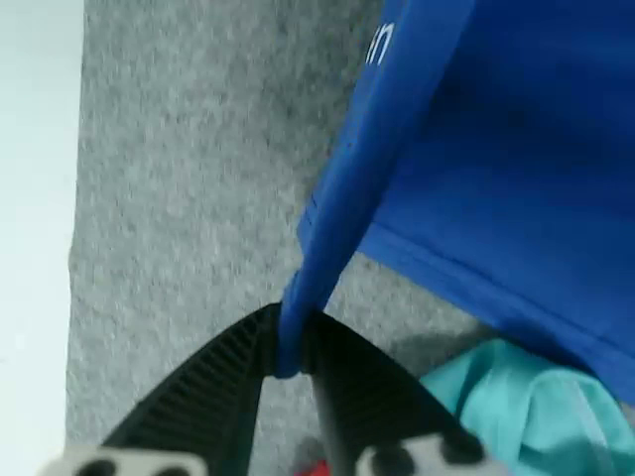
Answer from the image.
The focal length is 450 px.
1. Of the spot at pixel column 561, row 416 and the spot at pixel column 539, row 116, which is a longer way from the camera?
the spot at pixel column 561, row 416
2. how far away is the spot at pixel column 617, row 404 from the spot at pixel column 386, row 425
roughly 14.3 cm
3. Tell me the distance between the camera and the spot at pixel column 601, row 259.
roughly 17.3 cm
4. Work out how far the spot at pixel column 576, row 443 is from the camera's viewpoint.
roughly 18.1 cm
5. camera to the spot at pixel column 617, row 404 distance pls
roughly 17.6 cm
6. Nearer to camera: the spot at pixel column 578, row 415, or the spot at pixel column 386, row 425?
the spot at pixel column 386, row 425
